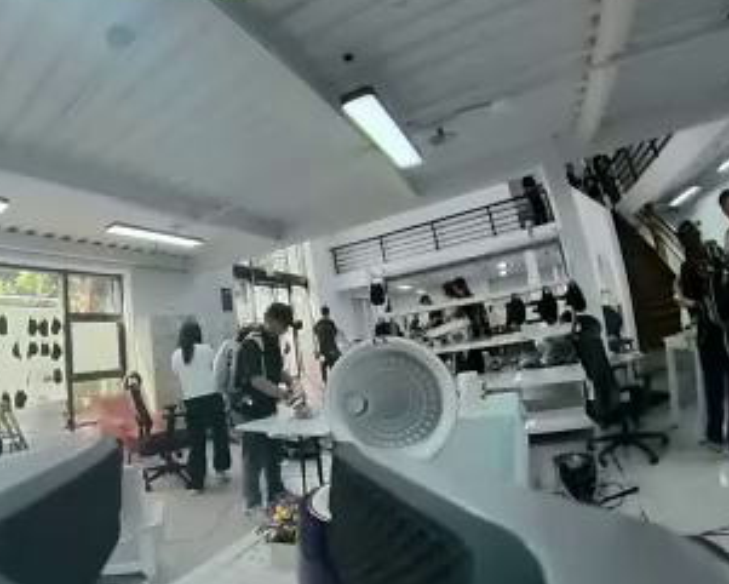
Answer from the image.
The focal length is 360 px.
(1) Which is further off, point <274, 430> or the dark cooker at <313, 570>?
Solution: point <274, 430>
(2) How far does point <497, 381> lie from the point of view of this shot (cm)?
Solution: 360.8
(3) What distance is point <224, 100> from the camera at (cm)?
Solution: 211.0
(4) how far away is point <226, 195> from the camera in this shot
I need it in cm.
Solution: 352.8
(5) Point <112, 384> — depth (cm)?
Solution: 403.6
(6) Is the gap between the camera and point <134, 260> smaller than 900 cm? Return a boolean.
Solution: true
